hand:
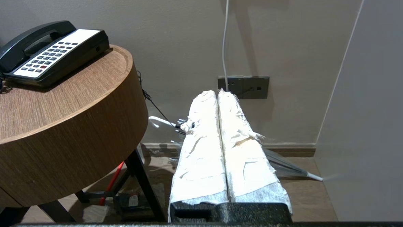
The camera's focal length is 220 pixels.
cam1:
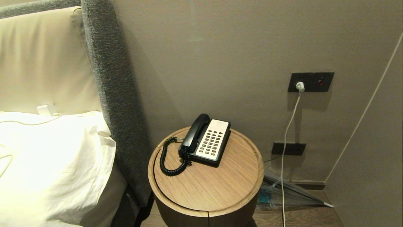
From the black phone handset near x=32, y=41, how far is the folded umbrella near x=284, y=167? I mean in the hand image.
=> 34.6 inches
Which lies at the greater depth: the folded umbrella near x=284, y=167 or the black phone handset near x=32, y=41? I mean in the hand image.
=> The folded umbrella
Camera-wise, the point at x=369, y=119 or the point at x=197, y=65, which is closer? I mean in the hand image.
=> The point at x=369, y=119
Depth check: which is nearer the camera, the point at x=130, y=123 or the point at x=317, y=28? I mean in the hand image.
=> The point at x=130, y=123
